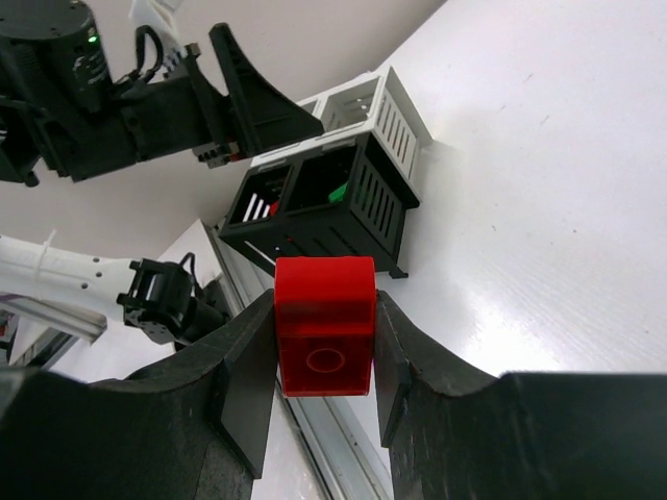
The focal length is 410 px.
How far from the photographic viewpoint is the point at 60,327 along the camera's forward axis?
75.3 cm

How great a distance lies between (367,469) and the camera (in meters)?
0.384

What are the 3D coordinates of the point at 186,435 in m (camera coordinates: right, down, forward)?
(-0.023, 0.028, 0.061)

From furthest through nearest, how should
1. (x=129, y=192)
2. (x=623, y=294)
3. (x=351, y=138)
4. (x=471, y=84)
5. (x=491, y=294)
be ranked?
(x=129, y=192), (x=471, y=84), (x=351, y=138), (x=491, y=294), (x=623, y=294)

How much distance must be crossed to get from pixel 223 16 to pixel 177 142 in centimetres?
45.0

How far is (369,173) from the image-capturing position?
435 millimetres

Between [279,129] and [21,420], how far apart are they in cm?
33.4

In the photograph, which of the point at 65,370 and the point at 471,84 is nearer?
the point at 471,84

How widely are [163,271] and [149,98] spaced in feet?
0.853

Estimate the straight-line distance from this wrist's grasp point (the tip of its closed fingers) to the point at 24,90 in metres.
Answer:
0.243

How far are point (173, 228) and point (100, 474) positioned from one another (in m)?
0.808

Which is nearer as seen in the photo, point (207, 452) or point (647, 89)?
point (207, 452)

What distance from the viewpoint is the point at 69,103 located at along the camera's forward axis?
0.259 m

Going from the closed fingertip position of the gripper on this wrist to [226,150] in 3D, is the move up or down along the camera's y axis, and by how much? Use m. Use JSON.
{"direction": "up", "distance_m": 0.097}

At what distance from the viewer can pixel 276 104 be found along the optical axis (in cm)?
34.0

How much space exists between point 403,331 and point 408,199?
1.371 feet

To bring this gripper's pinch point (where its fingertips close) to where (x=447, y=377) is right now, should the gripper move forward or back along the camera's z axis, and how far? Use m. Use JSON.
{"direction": "back", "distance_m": 0.077}

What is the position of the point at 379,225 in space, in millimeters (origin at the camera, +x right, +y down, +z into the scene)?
(40, -23, 442)

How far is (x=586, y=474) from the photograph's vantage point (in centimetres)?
2.9

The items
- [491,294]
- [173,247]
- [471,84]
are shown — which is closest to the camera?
[491,294]

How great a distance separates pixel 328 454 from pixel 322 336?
1.108 ft

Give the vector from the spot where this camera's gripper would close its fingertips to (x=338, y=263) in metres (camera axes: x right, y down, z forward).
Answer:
(0.004, -0.014, -0.016)

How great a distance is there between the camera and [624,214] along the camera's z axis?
1.213 feet

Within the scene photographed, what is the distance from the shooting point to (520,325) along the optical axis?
1.210 ft

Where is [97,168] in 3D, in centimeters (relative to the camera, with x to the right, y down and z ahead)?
(-17.8, -5.7, 29.5)

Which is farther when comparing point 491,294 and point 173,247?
point 173,247

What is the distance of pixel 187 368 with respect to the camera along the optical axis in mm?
77
